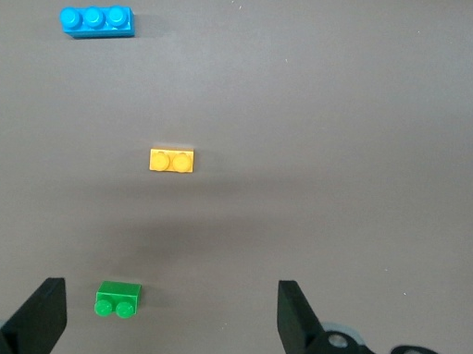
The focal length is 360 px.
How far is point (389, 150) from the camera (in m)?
0.56
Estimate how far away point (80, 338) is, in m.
0.60
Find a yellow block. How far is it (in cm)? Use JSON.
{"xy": [171, 160], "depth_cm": 52.2}
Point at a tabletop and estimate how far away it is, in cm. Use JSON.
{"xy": [361, 111], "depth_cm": 55.3}
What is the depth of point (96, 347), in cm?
59.9
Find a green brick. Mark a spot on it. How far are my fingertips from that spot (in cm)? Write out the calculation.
Where the fingertips would meet: at (173, 287), depth ≈ 16.4 cm
Green brick: at (118, 299), depth ≈ 54.8 cm
Ahead = object depth − fingertip depth = 54.8 − 16.4 = 38.4 cm
Right of the fingertips ≈ -10.8 cm
Down from the fingertips ≈ 16.4 cm
Total distance = √(ahead² + right² + down²) = √(38.4² + (-10.8)² + 16.4²) = 43.1 cm
